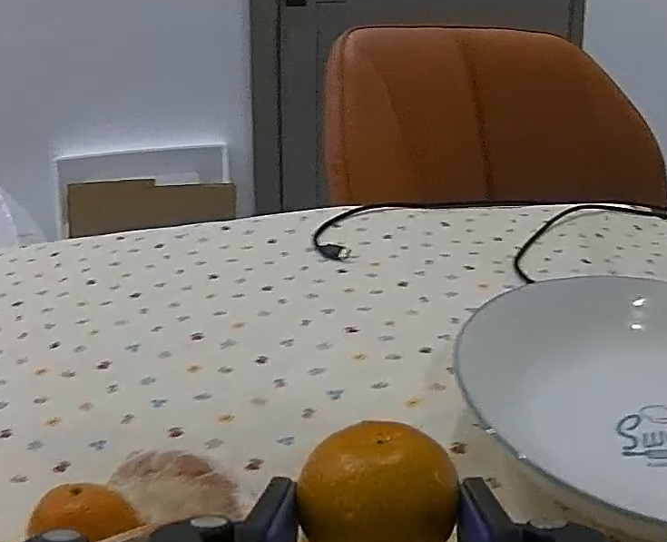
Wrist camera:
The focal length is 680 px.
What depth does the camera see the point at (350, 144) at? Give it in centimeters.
Roughly 62.3 centimeters.
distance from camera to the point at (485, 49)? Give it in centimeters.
Roughly 77.8 centimeters.
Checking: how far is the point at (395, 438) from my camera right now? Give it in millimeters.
Roughly 143 millimeters.
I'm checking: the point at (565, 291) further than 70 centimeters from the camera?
No.
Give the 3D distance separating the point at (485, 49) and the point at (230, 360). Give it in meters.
Roughly 0.576 meters.
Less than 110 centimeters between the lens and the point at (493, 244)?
Yes.
